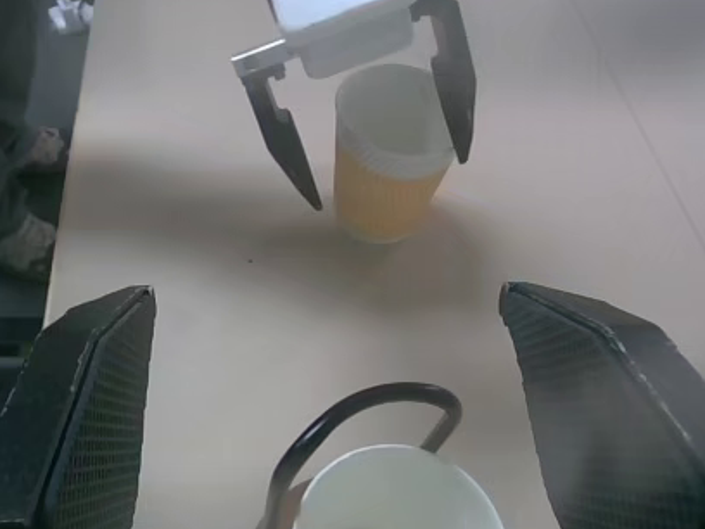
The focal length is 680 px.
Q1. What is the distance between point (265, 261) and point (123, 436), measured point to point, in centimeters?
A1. 30.9 centimeters

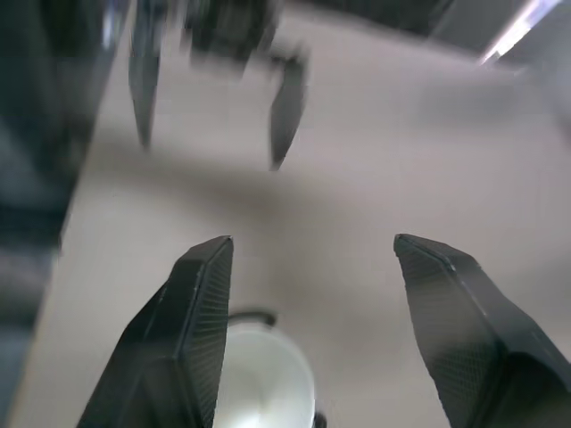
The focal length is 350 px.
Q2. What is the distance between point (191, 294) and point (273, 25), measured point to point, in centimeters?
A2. 18.1 centimeters

